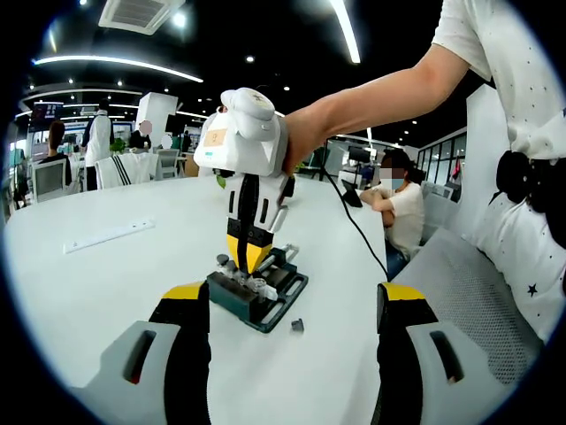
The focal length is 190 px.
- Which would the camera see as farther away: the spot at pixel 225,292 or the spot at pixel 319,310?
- the spot at pixel 319,310
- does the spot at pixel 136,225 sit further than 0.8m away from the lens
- no
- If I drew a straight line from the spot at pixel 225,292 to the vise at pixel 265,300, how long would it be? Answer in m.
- 0.058m
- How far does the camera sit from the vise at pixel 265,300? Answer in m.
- 0.238m
